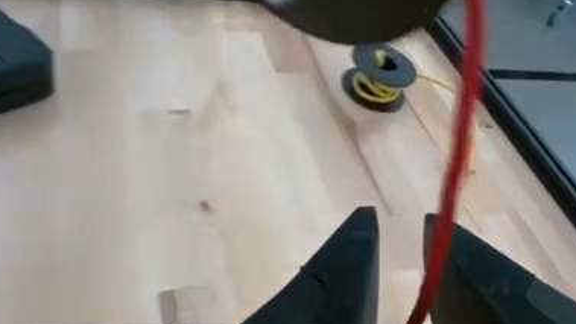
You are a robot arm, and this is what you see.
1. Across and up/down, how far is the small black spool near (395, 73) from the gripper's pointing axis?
Right by 1.0 in, down by 1.8 in.
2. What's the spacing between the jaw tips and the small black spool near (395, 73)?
14.9 in.
